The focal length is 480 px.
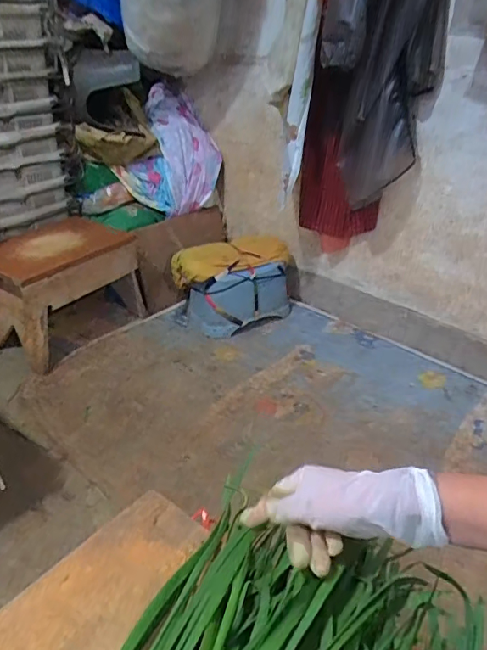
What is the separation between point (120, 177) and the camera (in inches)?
59.56

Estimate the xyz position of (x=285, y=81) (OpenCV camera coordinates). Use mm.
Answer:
(95, -554, 1096)

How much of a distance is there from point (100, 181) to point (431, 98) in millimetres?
982

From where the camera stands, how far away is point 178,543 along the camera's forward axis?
0.47 meters

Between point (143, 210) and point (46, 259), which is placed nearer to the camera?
point (46, 259)

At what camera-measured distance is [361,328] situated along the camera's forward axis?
4.935 feet

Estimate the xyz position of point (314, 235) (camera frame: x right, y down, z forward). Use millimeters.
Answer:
(211, -267, 1440)

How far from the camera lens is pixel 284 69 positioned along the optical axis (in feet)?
3.59

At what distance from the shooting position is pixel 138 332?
149.5 centimetres

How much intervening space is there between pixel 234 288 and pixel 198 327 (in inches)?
6.72

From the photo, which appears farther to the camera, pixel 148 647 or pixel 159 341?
pixel 159 341

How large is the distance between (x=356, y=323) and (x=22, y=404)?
983 millimetres

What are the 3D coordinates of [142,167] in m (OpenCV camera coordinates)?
(-0.312, -0.489, 1.497)

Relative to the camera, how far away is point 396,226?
49.80 inches

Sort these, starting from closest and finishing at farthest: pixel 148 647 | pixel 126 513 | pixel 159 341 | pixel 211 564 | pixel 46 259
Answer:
pixel 148 647
pixel 211 564
pixel 126 513
pixel 46 259
pixel 159 341

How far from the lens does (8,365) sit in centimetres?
138.3

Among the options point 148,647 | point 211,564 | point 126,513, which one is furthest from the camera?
point 126,513

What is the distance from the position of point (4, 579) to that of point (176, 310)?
0.90 meters

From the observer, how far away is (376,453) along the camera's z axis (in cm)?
112.7

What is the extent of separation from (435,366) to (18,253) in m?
1.18

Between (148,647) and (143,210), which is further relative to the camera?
(143,210)

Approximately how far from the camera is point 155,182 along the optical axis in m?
1.52

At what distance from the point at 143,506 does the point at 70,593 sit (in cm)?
10.6
